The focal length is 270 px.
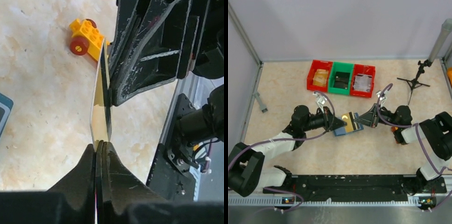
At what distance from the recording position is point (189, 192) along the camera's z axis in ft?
1.615

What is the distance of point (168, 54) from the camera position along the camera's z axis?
20.4 cm

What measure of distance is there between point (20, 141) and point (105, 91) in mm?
162

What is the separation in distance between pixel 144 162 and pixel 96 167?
0.336 metres

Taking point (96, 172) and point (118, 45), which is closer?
point (96, 172)

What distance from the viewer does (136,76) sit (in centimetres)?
18.3

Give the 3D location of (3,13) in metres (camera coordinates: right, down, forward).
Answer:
(-0.136, -0.122, 0.324)

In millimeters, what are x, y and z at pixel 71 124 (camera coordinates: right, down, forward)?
(-53, 17, 344)

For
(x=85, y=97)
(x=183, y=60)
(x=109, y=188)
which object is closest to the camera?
(x=109, y=188)

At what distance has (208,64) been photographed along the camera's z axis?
310mm

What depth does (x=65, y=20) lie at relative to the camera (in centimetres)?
40.9

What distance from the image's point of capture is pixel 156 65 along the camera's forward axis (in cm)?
21.8

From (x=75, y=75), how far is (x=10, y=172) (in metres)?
0.173

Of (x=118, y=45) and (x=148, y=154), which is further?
(x=148, y=154)

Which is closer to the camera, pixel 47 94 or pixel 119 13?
pixel 119 13

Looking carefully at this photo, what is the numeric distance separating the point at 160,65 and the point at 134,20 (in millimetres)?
51

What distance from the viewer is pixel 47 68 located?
347 mm

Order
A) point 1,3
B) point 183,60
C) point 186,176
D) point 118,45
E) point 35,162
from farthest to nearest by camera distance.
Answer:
point 186,176
point 1,3
point 35,162
point 183,60
point 118,45

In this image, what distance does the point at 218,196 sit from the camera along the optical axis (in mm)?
578

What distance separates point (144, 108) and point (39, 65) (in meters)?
0.221

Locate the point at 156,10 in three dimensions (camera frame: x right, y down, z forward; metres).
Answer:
(0.029, -0.068, 0.180)

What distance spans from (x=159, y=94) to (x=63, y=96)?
25.6 cm

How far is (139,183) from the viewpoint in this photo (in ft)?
0.294
